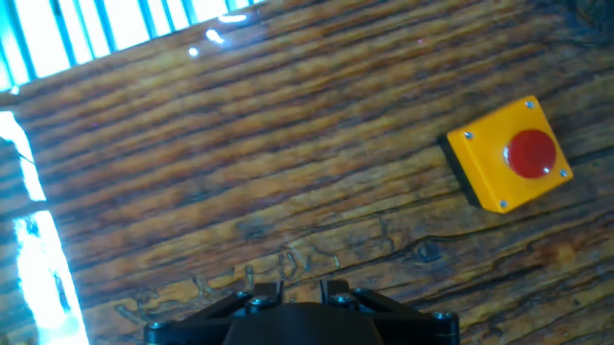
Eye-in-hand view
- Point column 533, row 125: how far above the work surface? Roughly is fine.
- 6 cm
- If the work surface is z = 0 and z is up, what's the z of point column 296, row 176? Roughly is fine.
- 0 cm
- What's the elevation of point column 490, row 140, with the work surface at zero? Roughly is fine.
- 6 cm
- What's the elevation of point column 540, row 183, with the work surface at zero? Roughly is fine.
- 7 cm
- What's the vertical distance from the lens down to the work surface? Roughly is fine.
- 42 cm
